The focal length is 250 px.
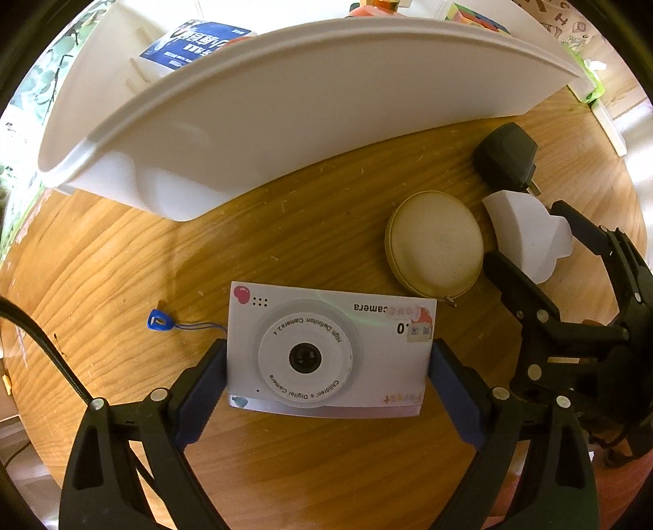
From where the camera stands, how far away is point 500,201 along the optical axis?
0.111 meters

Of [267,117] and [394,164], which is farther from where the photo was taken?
[394,164]

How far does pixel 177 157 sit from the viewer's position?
0.062 meters

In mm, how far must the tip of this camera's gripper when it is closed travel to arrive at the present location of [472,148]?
153

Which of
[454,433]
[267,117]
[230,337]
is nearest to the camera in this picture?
[267,117]

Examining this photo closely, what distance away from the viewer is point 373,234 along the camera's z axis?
123 millimetres

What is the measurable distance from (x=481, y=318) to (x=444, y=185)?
79 millimetres

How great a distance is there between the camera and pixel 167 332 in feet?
0.369

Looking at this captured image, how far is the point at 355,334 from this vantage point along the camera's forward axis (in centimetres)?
9.7

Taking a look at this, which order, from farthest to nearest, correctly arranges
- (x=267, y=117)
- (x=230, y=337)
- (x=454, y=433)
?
(x=454, y=433)
(x=230, y=337)
(x=267, y=117)

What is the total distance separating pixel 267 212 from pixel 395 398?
0.106m

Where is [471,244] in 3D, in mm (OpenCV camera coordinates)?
(71, -14, 109)

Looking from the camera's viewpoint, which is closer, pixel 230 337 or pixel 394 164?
pixel 230 337

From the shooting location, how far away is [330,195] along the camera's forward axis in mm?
123

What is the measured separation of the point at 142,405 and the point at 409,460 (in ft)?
0.465

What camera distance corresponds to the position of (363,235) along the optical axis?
0.401 feet

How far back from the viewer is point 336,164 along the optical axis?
4.91 inches

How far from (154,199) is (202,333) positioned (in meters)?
0.070

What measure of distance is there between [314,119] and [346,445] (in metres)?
0.154

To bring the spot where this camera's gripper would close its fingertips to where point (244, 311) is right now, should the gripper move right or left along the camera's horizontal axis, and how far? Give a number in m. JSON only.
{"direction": "left", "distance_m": 0.033}

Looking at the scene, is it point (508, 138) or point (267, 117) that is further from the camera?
point (508, 138)

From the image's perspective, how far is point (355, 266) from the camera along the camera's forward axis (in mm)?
121

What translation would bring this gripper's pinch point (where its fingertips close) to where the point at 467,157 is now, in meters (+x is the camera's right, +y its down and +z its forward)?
(0.091, -0.110, 0.000)

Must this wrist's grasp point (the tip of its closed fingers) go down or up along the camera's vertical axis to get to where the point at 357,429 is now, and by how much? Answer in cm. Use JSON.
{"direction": "down", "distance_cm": 4.8}

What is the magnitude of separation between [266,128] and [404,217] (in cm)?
7.0

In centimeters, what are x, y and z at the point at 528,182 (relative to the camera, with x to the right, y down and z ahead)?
(12.0, -5.4, 10.6)

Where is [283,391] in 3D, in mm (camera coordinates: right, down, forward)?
(-18, 47, 90)
